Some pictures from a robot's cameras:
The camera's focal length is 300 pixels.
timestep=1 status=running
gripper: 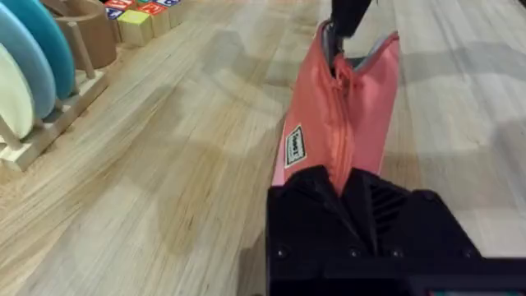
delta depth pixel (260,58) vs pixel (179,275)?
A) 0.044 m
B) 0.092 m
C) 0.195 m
C)
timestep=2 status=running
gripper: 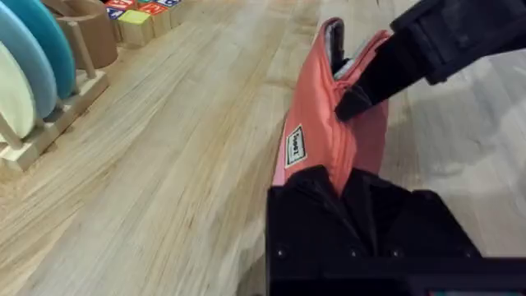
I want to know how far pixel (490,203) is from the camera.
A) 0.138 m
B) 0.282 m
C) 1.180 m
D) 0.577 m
B)
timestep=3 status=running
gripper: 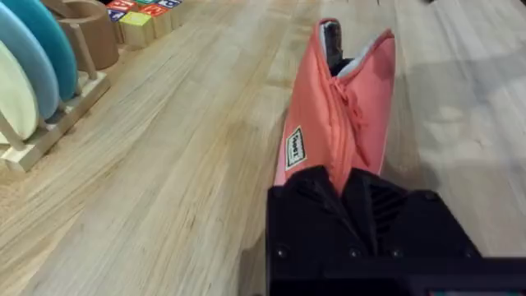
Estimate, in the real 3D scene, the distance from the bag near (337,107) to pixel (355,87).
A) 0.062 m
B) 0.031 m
B)
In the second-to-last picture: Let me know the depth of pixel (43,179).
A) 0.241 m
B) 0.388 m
A)
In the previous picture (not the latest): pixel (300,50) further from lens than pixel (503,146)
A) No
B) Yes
B)
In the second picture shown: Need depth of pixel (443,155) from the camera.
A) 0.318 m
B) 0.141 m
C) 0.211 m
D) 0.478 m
A)
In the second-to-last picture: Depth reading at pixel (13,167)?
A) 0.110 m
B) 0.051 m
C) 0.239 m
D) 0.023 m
C)
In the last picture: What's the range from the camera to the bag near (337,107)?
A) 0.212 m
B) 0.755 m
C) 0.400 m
A)
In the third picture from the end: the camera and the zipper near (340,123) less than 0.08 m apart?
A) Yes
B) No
B)
